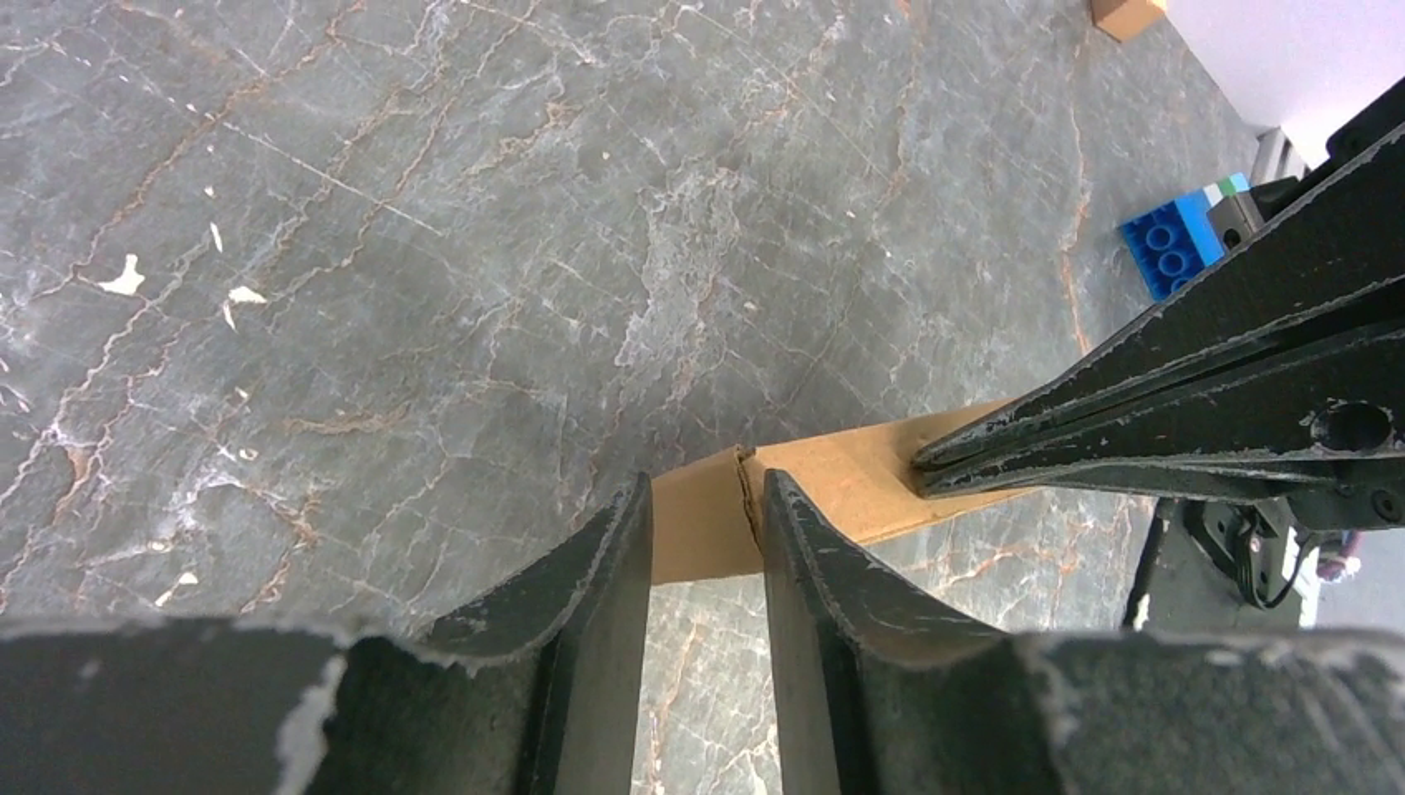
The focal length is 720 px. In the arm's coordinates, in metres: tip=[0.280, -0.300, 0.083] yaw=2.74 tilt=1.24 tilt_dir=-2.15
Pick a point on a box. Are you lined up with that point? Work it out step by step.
Box: pixel (845, 464)
Going straight down, the gripper lands at: (675, 500)
Error right in the image ≈ 0.035 m
Error up in the image ≈ 0.008 m
Image right, in the arm's axes = (cos(yaw), sin(yaw)) = (cos(2.74), sin(2.74)) = (-0.920, 0.391)
Image up, in the arm's axes = (-sin(yaw), cos(yaw)) = (-0.391, -0.920)
Move = error right × image right + error up × image up = 0.035 × (-0.920, 0.391) + 0.008 × (-0.391, -0.920) = (-0.035, 0.006) m
New position = tip + move = (0.280, -0.300) + (-0.035, 0.006) = (0.245, -0.294) m
Length of the move = √((-0.035)² + 0.006²) = 0.036 m
Lined up (within 0.02 m)? 0.036 ≥ 0.02, so no
